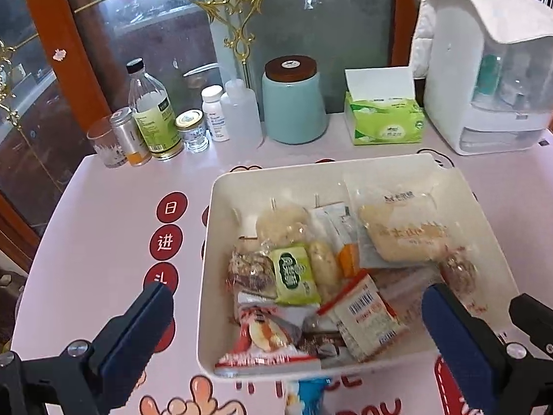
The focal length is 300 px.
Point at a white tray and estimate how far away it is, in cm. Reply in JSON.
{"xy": [486, 231], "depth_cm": 28.9}
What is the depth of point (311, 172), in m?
0.377
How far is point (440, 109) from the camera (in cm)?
48.5
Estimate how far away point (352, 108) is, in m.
0.489
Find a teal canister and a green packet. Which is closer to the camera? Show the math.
Teal canister: at (294, 101), depth ≈ 46.8 cm
Green packet: at (293, 275), depth ≈ 31.7 cm
Compare the depths: 31.7 < 46.8
Answer: green packet
